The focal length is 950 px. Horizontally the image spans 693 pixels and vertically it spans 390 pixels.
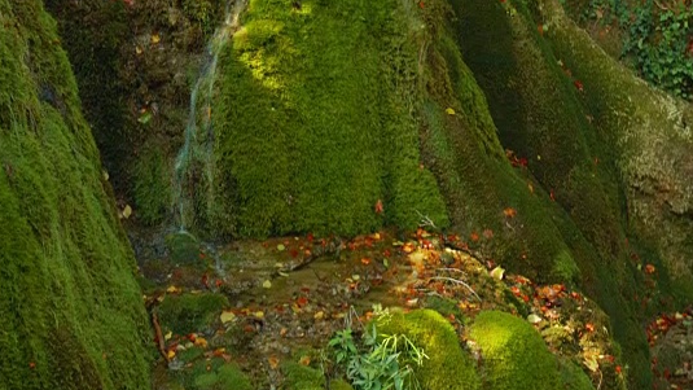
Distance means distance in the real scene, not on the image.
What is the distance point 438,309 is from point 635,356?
3.34 m

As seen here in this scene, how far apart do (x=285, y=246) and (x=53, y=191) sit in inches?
99.1

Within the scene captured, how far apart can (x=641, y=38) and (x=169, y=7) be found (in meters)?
8.68

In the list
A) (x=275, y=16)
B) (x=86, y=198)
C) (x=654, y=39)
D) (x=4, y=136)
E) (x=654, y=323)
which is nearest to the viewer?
(x=4, y=136)

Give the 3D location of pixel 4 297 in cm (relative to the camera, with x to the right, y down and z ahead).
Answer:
(-162, 48, 452)

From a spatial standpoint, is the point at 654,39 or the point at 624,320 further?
the point at 654,39

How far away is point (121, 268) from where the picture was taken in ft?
20.2

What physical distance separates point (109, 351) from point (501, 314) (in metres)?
2.70

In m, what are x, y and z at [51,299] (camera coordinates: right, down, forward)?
(-1.48, 0.53, 4.80)

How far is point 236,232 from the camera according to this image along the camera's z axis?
7666 mm

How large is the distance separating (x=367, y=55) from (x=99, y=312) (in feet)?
11.9

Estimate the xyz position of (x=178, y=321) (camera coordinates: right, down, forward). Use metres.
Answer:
(-1.13, 0.85, 6.39)

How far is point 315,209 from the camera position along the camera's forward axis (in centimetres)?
777

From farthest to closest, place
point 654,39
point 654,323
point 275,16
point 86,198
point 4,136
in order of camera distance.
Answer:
point 654,39, point 654,323, point 275,16, point 86,198, point 4,136

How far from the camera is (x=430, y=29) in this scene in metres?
8.53

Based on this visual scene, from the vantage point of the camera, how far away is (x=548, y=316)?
7493 mm

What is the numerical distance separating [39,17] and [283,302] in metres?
2.53

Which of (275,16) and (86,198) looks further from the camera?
(275,16)

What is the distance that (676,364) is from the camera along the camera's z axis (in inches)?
399

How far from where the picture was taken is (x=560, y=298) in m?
7.85

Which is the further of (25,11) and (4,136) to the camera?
(25,11)

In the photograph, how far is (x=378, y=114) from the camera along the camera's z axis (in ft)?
26.8

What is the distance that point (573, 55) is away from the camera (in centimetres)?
1160
